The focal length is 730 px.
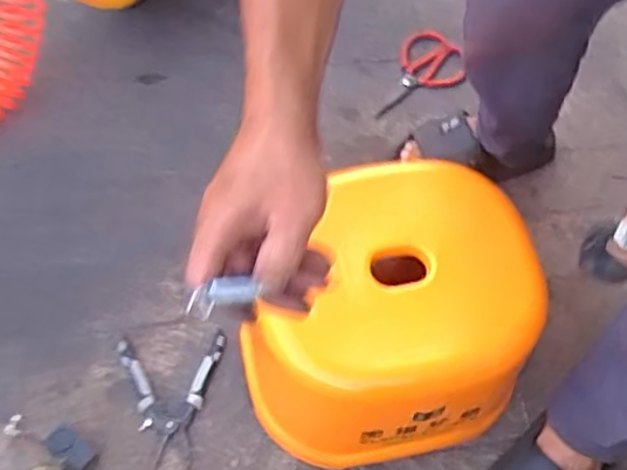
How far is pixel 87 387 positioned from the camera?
848mm

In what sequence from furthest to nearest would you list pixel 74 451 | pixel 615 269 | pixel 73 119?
pixel 73 119 → pixel 74 451 → pixel 615 269

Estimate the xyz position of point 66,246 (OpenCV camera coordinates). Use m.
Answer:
(-0.323, 0.015, 0.962)

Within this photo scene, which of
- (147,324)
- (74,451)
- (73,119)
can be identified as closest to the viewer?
(74,451)

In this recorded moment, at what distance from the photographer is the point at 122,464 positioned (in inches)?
31.81

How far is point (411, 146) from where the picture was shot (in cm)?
100.2

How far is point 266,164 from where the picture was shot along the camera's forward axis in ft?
1.323

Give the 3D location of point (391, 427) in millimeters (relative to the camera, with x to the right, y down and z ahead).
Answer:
(78, 192, 727)

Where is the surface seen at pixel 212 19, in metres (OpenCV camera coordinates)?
(-0.162, -0.346, 1.176)

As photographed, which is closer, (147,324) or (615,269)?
(615,269)

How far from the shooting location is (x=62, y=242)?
3.156 ft

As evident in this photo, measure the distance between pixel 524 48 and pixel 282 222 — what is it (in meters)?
0.387

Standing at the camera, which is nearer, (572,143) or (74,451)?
(74,451)

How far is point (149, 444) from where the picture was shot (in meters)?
0.822

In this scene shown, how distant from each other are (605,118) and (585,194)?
146 millimetres

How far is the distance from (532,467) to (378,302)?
0.876 ft

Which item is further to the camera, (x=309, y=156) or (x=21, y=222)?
(x=21, y=222)

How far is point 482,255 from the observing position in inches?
28.79

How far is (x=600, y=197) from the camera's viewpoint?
1.005m

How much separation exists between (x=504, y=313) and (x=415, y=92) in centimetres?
47.3

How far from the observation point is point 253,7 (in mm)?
416

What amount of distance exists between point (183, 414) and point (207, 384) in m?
0.044

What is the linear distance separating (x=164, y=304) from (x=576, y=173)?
590 mm
